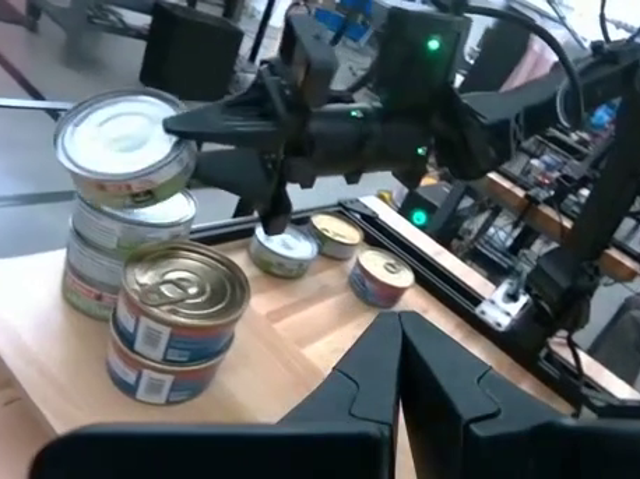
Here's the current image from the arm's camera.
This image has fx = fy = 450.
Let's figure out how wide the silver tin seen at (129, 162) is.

6.7 cm

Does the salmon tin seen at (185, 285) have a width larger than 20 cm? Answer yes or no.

No

